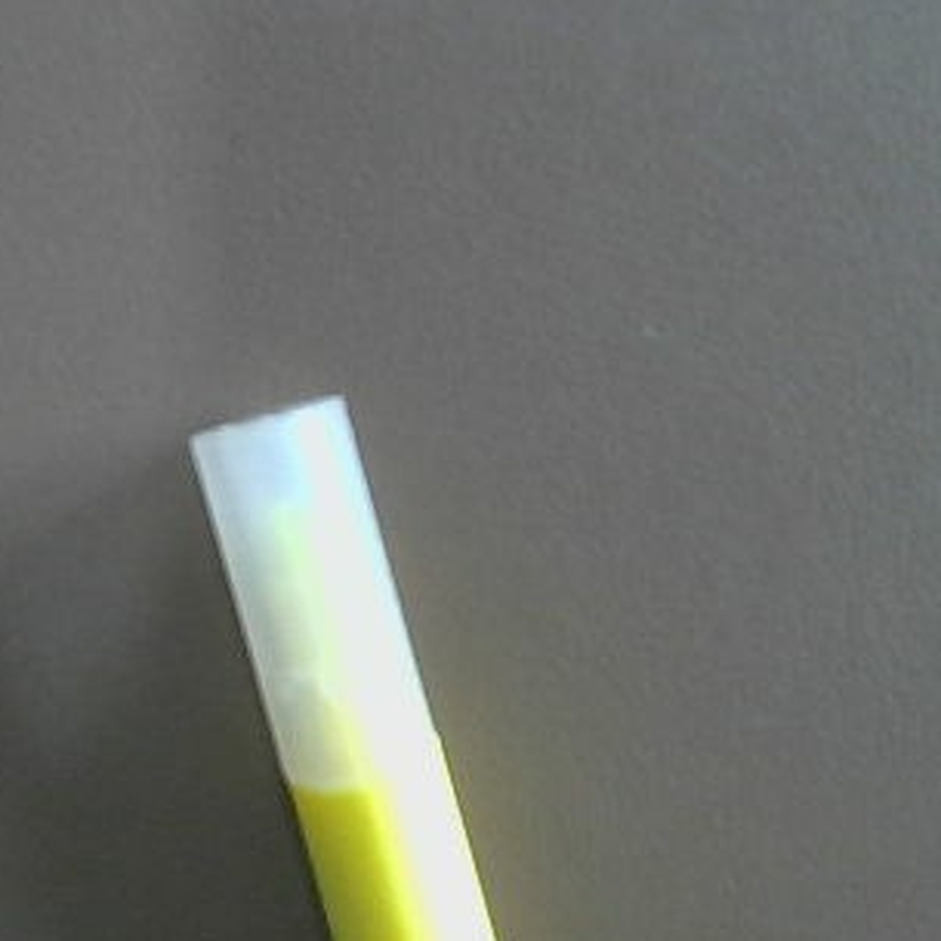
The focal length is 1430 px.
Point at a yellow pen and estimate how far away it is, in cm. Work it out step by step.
Pixel: (285, 489)
Edges: (299, 824), (448, 782)
Apparent size = √((448 - 299)² + (824 - 782)²) = 155 px
Physical size ≈ 1.5 cm
Distance from the camera = focal length · physical size / apparent size = 1430 · 1.5 / 155 = 13.8 cm
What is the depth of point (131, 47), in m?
0.14
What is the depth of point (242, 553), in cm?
13.7
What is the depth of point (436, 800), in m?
0.14
